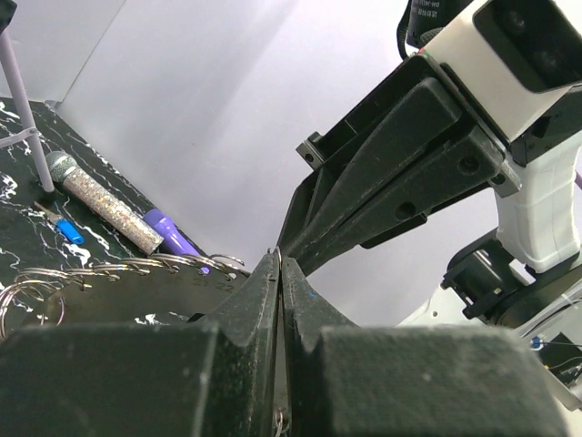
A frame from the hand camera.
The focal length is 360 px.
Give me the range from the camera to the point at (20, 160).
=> 573 millimetres
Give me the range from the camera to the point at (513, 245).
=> 388 millimetres
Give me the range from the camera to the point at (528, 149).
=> 259 millimetres
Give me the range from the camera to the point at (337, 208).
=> 168 millimetres
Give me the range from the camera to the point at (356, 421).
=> 31 millimetres
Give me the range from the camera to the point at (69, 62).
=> 733 millimetres
